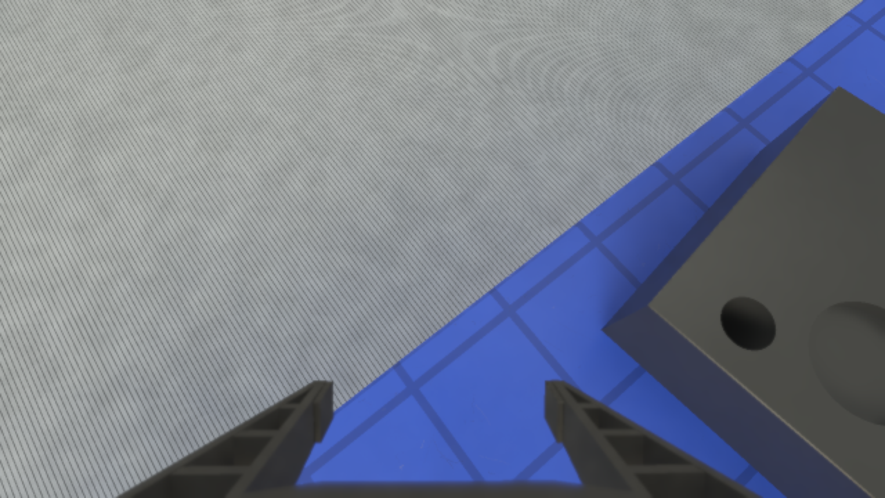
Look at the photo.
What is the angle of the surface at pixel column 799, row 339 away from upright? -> roughly 90°
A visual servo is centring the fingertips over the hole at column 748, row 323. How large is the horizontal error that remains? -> roughly 11.6cm
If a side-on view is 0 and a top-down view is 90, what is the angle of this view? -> roughly 70°
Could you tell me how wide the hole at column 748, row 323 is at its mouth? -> roughly 2.0cm
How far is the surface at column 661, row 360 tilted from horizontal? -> roughly 90°
